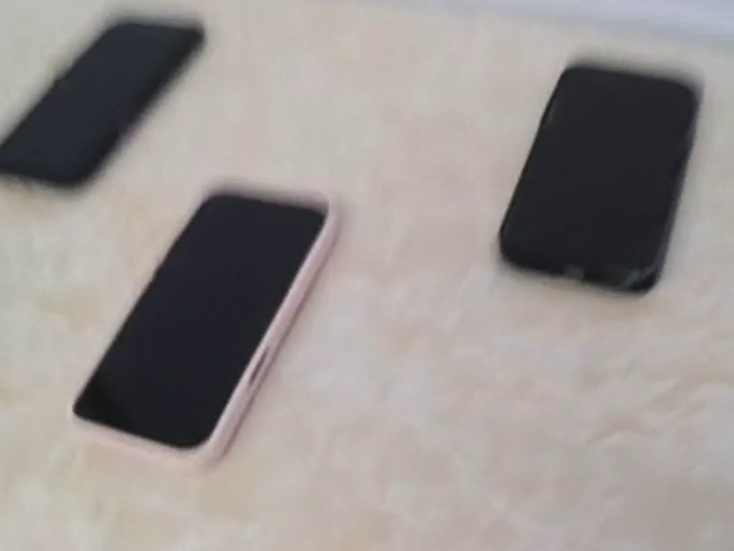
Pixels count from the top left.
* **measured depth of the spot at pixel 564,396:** 37.5 cm
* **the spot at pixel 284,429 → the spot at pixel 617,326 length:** 15.1 cm
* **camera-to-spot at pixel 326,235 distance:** 44.0 cm
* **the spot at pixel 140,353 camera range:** 40.7 cm
